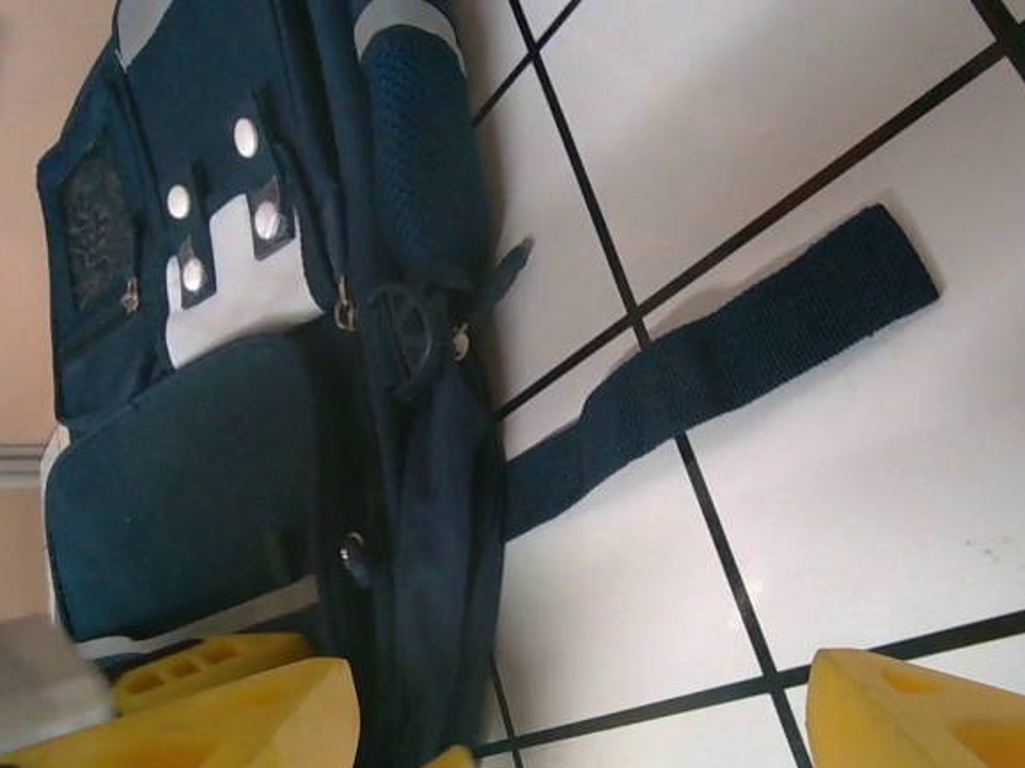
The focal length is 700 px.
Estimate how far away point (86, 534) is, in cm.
34.2
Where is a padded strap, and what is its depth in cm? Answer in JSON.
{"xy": [860, 279], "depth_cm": 14.9}
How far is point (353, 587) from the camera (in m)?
0.226
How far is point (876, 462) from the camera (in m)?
0.148
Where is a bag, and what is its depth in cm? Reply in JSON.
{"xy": [263, 185], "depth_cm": 26.8}
